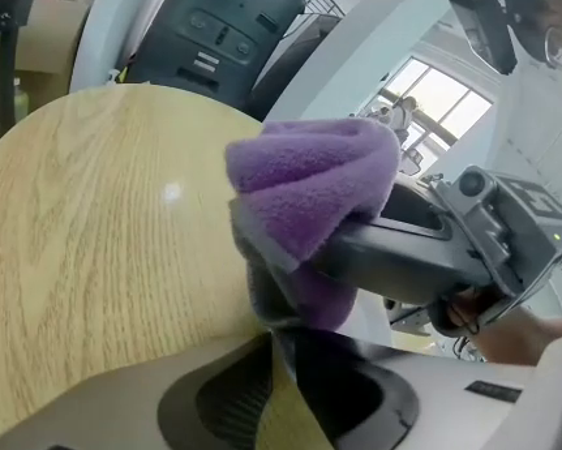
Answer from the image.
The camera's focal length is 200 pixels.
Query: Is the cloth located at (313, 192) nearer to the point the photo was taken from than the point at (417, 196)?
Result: yep
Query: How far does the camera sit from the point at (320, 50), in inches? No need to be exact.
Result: about 27 in
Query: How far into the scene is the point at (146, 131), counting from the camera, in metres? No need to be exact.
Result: about 0.16 m
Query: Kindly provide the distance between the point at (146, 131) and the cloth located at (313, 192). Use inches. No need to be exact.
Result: about 7 in
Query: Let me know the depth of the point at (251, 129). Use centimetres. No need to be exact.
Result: about 34 cm
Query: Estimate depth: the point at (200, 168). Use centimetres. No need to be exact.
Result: about 17 cm
